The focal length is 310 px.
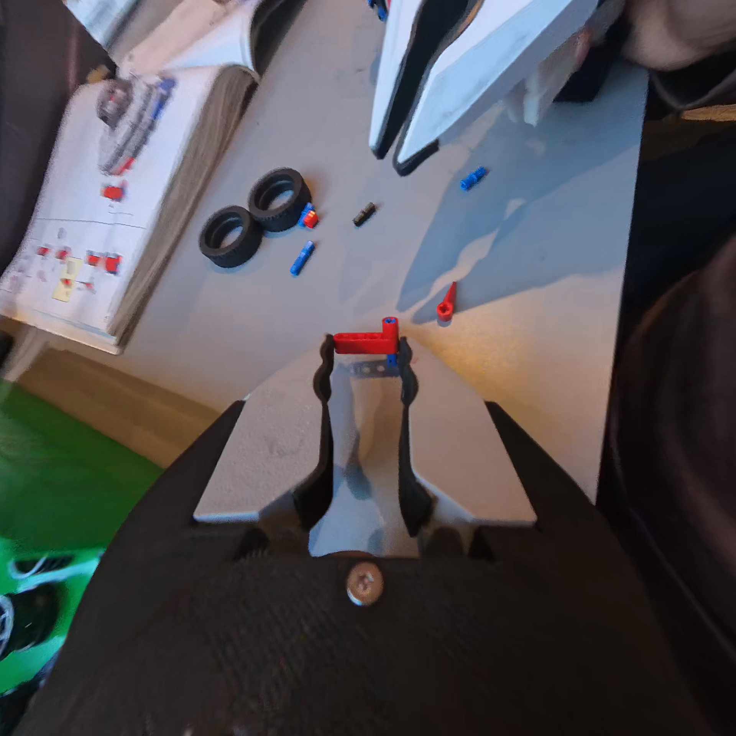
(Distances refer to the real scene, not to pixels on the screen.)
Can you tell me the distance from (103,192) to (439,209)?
0.28 meters

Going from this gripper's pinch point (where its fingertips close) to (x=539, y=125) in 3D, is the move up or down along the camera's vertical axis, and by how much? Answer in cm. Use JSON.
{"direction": "up", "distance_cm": 12.4}

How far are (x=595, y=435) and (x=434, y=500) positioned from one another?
97mm

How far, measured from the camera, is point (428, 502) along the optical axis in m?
0.07

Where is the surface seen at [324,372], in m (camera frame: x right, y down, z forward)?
(-0.015, 0.002, 0.108)

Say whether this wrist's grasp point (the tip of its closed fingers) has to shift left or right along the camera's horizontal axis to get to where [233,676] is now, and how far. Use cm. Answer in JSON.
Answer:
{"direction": "left", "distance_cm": 1.8}

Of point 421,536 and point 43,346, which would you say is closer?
point 421,536

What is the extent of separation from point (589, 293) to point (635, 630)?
135mm

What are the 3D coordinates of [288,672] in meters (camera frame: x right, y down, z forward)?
(-0.011, 0.040, 0.041)

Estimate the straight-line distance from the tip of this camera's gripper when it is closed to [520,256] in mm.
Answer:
89

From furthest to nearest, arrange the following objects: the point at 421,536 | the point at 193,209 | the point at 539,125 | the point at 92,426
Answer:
the point at 193,209
the point at 92,426
the point at 539,125
the point at 421,536

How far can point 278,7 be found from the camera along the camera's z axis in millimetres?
306

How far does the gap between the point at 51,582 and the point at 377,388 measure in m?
0.22

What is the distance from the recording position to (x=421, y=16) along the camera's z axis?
0.09m

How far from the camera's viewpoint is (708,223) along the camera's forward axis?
21.5 centimetres

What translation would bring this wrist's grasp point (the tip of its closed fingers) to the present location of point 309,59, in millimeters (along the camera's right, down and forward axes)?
(-50, -250, 112)

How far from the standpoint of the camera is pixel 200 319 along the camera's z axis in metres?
0.21

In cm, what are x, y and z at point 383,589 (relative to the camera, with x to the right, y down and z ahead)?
(0.2, 3.6, 5.0)

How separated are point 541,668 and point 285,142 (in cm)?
30.8

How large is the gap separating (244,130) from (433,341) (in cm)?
25.5

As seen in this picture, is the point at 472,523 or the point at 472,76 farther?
the point at 472,76

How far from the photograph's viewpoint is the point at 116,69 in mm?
344

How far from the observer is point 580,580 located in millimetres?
54

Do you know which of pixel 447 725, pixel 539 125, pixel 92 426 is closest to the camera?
pixel 447 725

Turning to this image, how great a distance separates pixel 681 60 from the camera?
14.8 centimetres

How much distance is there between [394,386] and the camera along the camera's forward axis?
0.16m

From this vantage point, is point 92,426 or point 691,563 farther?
point 92,426
